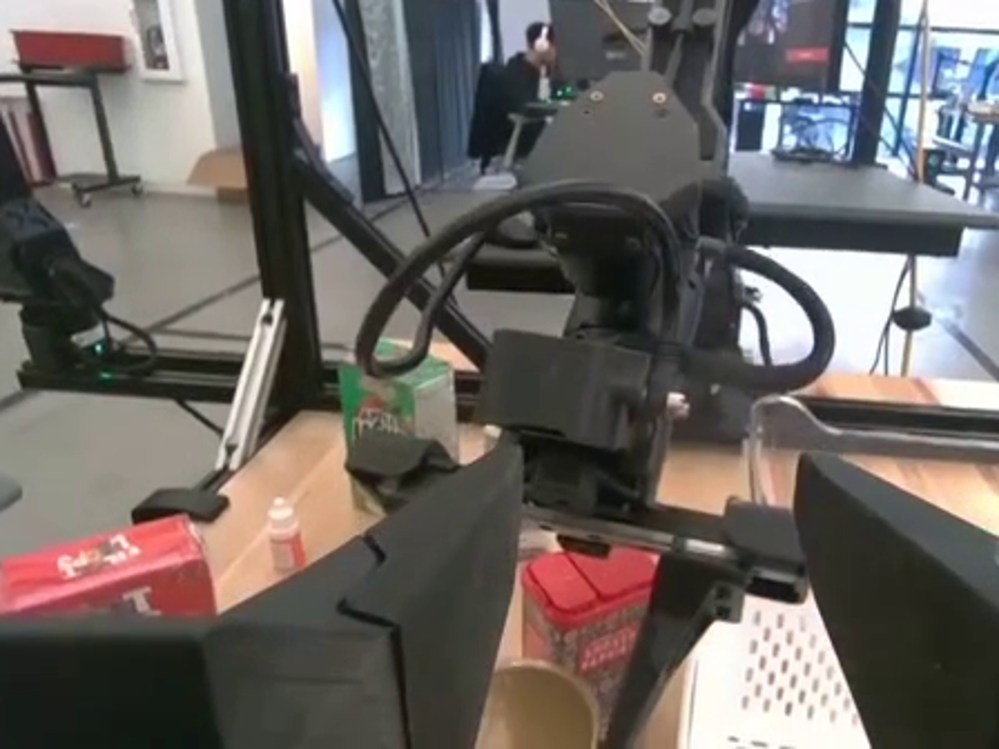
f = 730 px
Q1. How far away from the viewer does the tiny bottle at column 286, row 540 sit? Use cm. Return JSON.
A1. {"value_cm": 46.2}

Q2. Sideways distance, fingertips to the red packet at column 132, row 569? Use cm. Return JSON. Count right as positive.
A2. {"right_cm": -20.4}

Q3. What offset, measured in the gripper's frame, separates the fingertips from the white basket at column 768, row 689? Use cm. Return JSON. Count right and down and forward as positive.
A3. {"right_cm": 7.3, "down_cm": 23.6, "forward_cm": 18.9}

